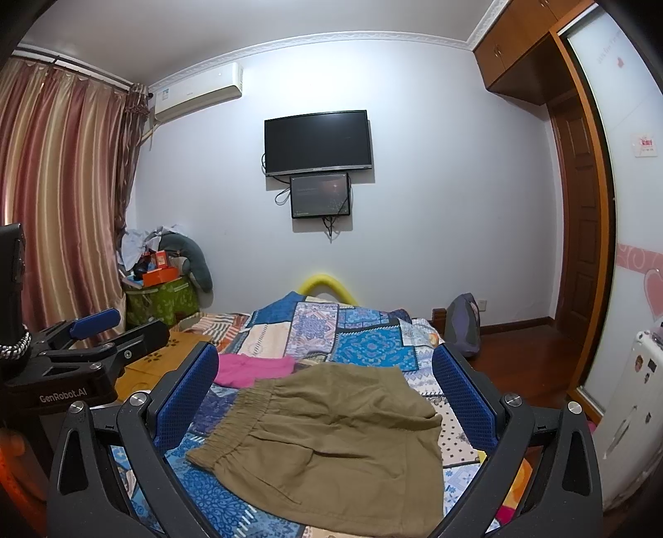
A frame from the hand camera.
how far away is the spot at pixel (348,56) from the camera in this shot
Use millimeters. The spot at pixel (348,56) sits about 1461 millimeters away.
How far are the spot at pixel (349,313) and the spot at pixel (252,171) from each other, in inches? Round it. That's roughly 53 inches.
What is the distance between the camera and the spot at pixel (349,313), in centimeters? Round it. Its depth is about 100 centimeters.
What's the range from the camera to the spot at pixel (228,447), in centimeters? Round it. 31 centimeters from the camera.
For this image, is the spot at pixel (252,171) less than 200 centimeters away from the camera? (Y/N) Y.
